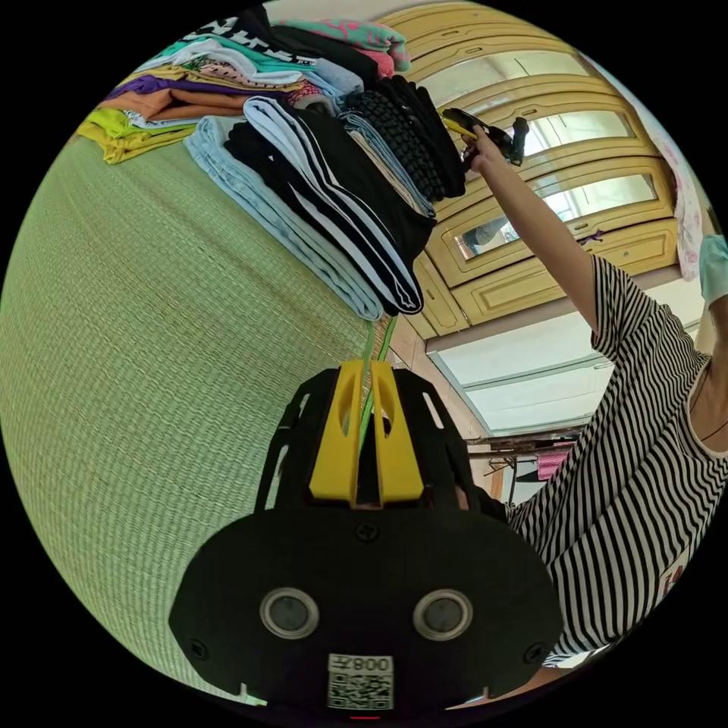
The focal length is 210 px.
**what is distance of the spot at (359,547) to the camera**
~43 mm

